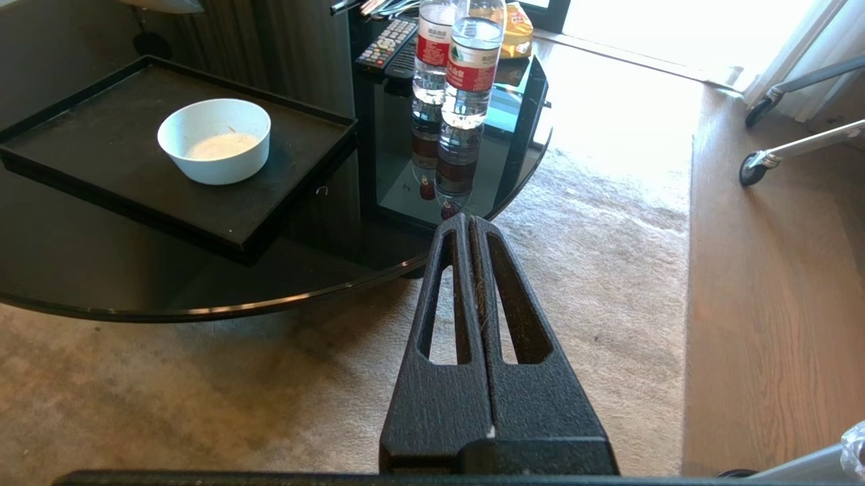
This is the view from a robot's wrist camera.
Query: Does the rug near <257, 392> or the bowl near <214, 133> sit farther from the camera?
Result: The rug.
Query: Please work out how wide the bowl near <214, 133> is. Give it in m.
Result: Roughly 0.120 m.
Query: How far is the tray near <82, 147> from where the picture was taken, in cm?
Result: Roughly 51.8 cm.
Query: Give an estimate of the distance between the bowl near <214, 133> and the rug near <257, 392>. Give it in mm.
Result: Roughly 470 mm.
